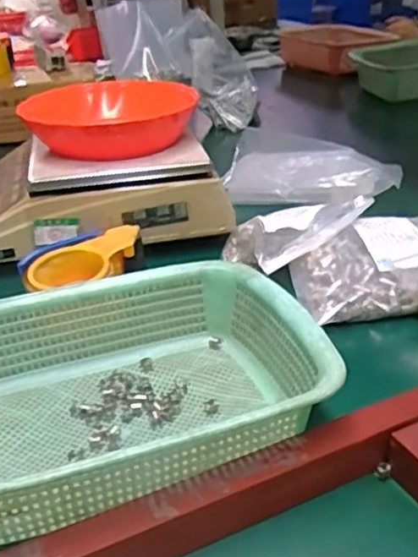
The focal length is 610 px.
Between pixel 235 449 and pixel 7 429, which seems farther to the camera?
pixel 7 429

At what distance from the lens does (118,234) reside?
0.671 m

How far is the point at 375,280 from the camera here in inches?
24.14

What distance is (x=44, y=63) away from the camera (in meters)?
1.243

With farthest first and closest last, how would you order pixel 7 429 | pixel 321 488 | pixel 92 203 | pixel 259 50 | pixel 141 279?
1. pixel 259 50
2. pixel 92 203
3. pixel 141 279
4. pixel 7 429
5. pixel 321 488

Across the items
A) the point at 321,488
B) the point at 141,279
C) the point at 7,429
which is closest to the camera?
the point at 321,488

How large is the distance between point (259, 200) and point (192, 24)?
497 millimetres

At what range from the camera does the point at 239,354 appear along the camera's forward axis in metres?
0.548

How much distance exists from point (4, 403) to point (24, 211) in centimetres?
26.5

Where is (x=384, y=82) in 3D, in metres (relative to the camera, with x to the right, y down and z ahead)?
(0.359, -0.398, 1.277)

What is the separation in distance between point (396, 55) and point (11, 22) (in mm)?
1798

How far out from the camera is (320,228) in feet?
2.184

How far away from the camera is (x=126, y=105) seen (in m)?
0.870

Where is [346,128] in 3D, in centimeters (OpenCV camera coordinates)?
(29.4, -31.9, 132.9)

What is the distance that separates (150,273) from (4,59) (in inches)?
33.65

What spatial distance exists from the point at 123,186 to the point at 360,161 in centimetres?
36.6

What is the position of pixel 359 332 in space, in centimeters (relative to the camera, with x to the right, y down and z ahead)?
(15.0, 5.4, 60.5)

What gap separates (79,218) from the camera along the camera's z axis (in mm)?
714

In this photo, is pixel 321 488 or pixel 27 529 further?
pixel 321 488

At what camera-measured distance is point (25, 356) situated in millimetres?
526

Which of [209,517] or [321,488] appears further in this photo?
[321,488]

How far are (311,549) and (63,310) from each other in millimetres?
282

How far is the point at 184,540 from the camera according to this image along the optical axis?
1.207 feet
